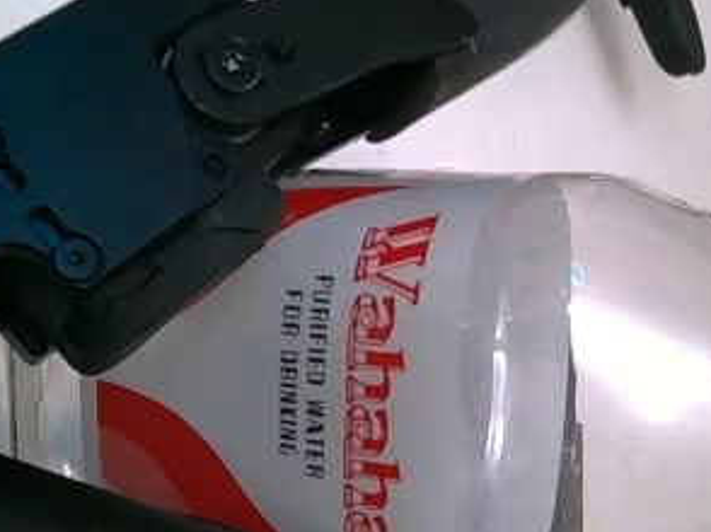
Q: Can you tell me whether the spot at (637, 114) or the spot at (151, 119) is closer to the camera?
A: spot at (151, 119)
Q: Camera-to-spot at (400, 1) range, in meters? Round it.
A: 0.09
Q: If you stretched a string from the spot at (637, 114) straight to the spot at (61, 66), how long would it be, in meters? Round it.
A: 0.42
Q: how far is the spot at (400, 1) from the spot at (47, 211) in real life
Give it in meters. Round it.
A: 0.04
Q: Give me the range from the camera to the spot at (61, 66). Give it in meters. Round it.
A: 0.08
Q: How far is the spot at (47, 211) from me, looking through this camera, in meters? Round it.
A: 0.08
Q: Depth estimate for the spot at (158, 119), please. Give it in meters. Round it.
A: 0.08
